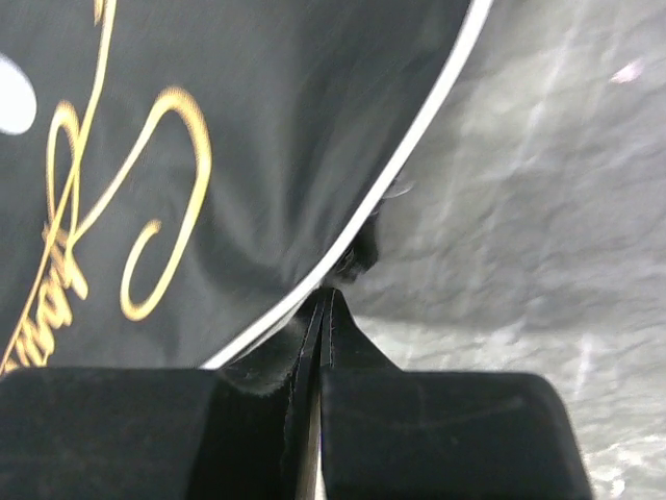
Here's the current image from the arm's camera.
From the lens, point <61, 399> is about 0.032 metres away.
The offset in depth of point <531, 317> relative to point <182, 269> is -0.022 metres.
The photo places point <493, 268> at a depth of 0.132 metres.
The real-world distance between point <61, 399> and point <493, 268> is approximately 0.123 metres.
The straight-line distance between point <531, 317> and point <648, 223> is 0.044 metres.
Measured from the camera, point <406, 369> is 0.157 metres away.
